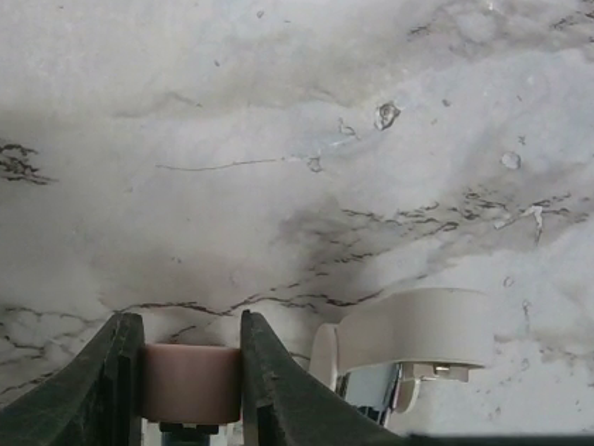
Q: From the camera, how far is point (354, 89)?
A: 18.4 cm
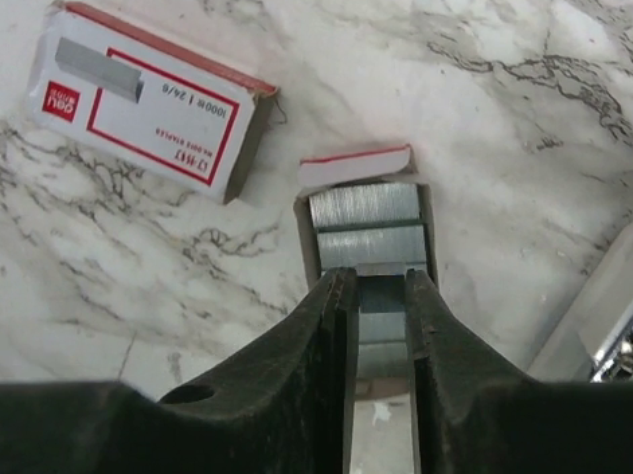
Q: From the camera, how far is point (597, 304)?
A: 17.1 cm
